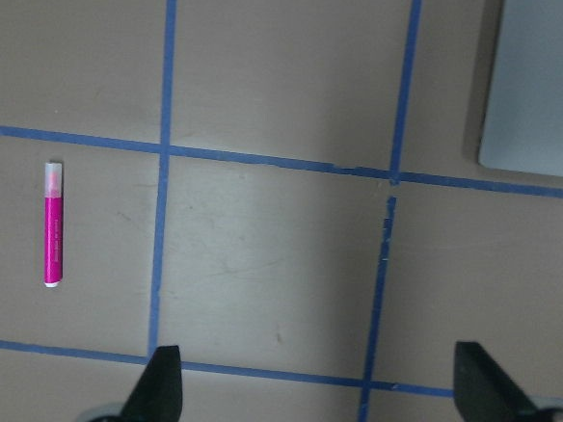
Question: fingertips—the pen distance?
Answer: Roughly 40.1 cm.

